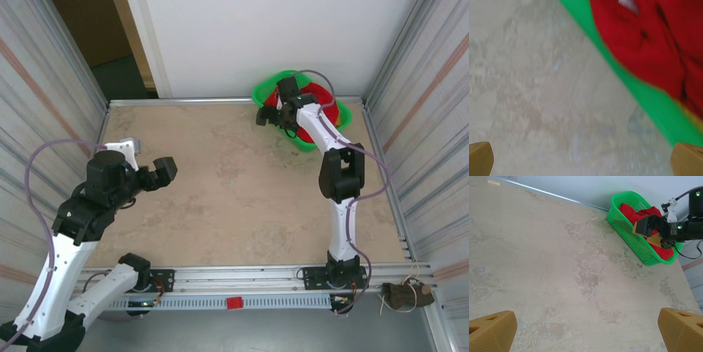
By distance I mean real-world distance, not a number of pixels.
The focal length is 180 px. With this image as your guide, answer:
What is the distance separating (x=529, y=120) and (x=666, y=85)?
18.1 cm

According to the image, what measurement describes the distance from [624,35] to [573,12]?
0.134 feet

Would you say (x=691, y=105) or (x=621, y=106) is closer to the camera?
(x=691, y=105)

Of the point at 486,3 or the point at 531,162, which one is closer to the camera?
the point at 531,162

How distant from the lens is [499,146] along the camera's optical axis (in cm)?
24.8

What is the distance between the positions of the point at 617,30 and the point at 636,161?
15.4 centimetres

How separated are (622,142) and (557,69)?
0.12m

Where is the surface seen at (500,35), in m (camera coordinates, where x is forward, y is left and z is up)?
(0.251, 0.123, 0.075)

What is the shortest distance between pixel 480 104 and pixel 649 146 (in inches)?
9.24

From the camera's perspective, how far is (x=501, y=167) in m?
0.25

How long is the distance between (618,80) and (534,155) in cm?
14.6

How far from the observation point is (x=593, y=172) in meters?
0.21

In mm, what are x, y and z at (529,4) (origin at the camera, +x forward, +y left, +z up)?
(240, 77, 114)

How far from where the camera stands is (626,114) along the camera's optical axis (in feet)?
0.68

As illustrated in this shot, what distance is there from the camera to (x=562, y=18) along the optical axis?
22.7cm

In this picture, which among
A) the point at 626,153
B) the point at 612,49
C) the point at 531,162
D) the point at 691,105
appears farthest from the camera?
the point at 531,162

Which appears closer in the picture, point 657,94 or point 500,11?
point 657,94

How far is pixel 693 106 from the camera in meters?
0.13

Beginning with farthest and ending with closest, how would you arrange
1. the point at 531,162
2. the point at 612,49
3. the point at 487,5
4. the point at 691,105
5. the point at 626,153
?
1. the point at 487,5
2. the point at 531,162
3. the point at 626,153
4. the point at 691,105
5. the point at 612,49

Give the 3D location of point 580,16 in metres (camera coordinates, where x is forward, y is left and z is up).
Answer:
(0.122, 0.004, 0.049)

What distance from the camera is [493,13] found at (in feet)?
0.83

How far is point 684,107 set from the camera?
0.14 meters

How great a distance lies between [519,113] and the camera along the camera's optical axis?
0.790 ft
